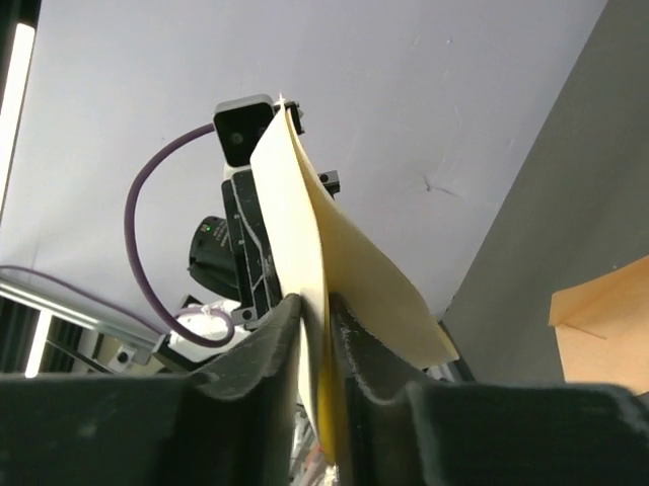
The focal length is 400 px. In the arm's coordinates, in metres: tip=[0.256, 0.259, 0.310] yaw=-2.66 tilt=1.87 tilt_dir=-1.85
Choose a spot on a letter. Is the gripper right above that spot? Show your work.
Letter: at (305, 223)
Going straight down, the gripper lands at: (390, 334)
Gap right in the image ≈ 0.025 m, ignoring height (the point only appears left of the landing spot because of the viewpoint)
Gap up in the image ≈ -0.008 m, ignoring height (the point only appears above the landing spot because of the viewpoint)
Image right, in the arm's axes = (cos(yaw), sin(yaw)) = (cos(-2.66), sin(-2.66)) = (-0.886, -0.463)
Image up, in the arm's axes = (-sin(yaw), cos(yaw)) = (0.463, -0.886)
Move = gap right × image right + gap up × image up = 0.025 × (-0.886, -0.463) + (-0.008) × (0.463, -0.886) = (-0.026, -0.004) m
New position = tip + move = (0.256, 0.259) + (-0.026, -0.004) = (0.230, 0.255) m
Length of the move = √((-0.026)² + (-0.004)²) = 0.026 m
Lined up (within 0.02 m)? 0.026 ≥ 0.02, so no
